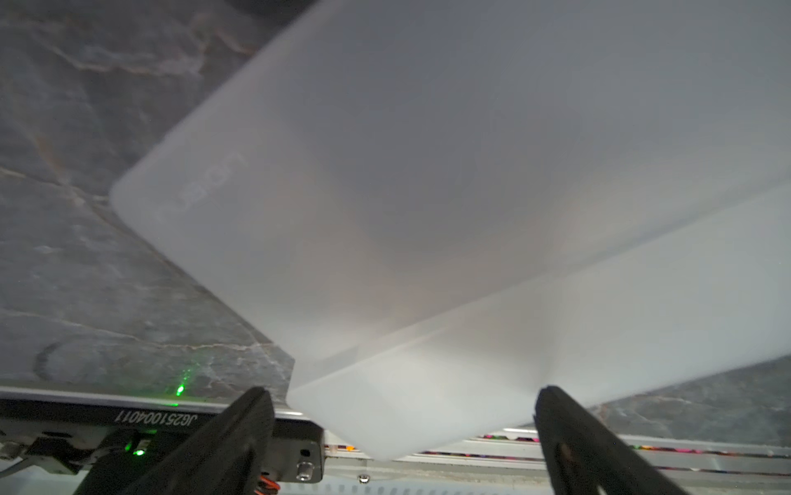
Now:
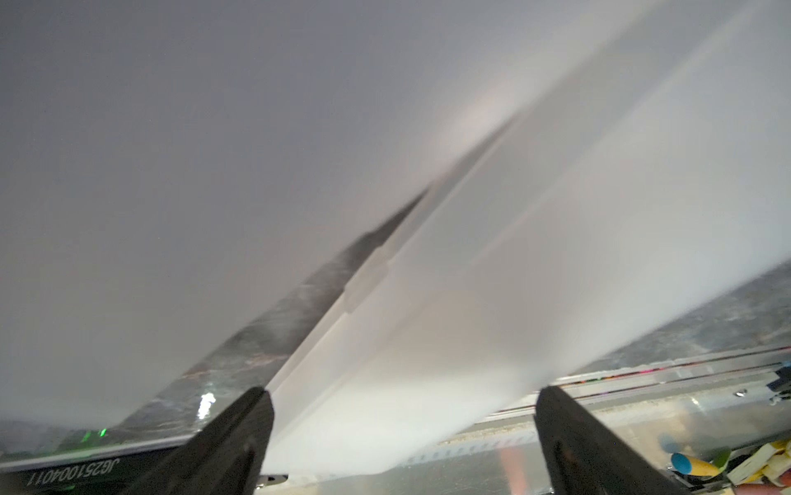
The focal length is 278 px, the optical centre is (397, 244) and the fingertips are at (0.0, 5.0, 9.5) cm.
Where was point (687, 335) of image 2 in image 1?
[734, 417]
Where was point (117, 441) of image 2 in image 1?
[202, 398]
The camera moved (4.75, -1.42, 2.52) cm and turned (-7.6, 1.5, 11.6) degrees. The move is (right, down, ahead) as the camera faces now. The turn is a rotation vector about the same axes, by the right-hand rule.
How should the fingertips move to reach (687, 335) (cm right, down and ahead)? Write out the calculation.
Match in image 1: (734, 417)
Lens distortion: small
With the camera's turn undone = (734, 417) rotated by (7.6, -1.5, -11.6) degrees = (721, 303)
Shift in x = 721 - 687 = 34 px
Pixels from centre = 721 - 397 = 324 px
Depth = (focal length · move right - pixels from centre · move ahead) / shift = (278 · 4.75 - 324 · 2.52) / 34 = (1320.5 - 816.48) / 34 = 504.02 / 34 = 14.8 cm
Right of the camera ≈ 15.5 cm
Down from the camera ≈ 4.6 cm
From the fingertips = (right, down, depth) - fingertips = (15.5, 4.6, 14.8) - (0.0, 5.0, 9.5) = (15.5, -0.4, 5.3) cm
Would closing now pinch that exact spot? no
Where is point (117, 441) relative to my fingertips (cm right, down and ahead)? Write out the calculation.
Match in image 1: (202, 398)
Lens distortion: small
With the camera's turn undone = (202, 398) rotated by (7.6, -1.5, -11.6) degrees = (235, 389)
Shift in x = 235 - 117 = 118 px
Pixels from centre = 235 - 397 = -162 px
Depth = (focal length · move right - pixels from centre · move ahead) / shift = (278 · 4.75 - (-162) · 2.52) / 118 = (1320.5 - (-408.24)) / 118 = 1728.74 / 118 = 14.7 cm
Right of the camera ≈ -14.9 cm
Down from the camera ≈ 9.8 cm
From the fingertips = (right, down, depth) - fingertips = (-14.9, 9.8, 14.7) - (0.0, 5.0, 9.5) = (-14.9, 4.8, 5.2) cm
Would closing now pinch that exact spot? no
